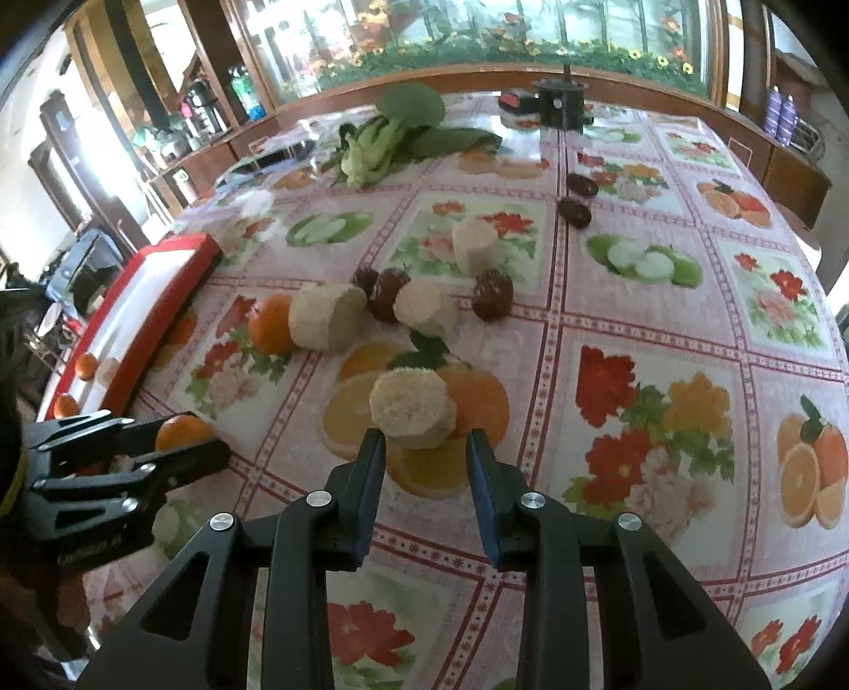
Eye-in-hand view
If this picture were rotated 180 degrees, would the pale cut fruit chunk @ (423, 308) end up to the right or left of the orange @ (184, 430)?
Left

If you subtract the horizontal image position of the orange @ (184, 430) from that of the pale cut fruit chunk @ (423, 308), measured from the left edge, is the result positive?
Yes

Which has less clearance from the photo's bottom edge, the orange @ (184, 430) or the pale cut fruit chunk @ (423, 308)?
The orange

